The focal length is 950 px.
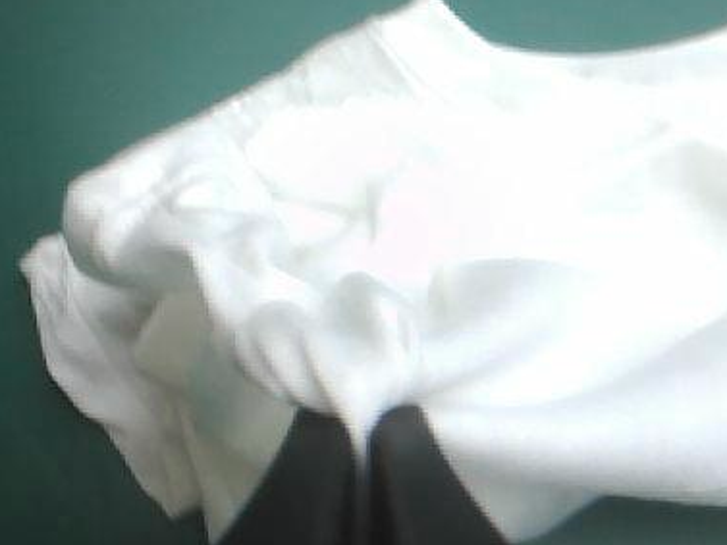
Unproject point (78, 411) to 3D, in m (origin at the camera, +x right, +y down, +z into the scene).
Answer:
(-0.073, 0.035, 0.247)

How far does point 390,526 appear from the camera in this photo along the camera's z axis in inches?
3.56

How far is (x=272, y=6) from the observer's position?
0.931 feet

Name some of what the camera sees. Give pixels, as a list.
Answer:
- T-shirt [598, 309]

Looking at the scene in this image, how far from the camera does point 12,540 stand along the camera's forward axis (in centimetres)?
23.6

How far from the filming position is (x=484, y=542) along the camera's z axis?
86mm

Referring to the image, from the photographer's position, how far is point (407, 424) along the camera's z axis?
0.110m

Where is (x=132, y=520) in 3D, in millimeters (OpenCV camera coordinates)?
(-57, 62, 241)

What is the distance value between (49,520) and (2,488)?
14 mm

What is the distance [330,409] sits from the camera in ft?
0.373

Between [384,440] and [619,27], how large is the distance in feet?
0.755

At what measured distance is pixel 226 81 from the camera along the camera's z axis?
0.906 ft

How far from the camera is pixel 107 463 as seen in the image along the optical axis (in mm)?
244
